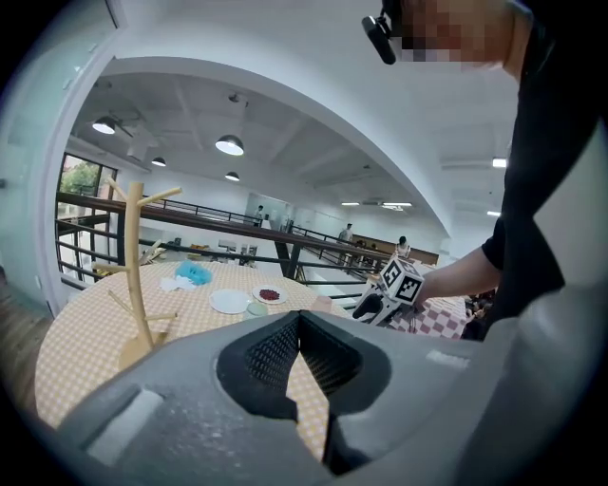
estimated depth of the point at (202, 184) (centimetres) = 499.0
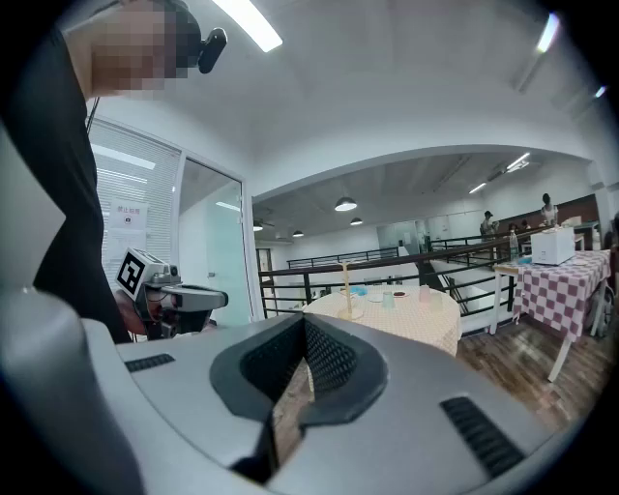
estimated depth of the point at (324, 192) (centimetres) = 548.7
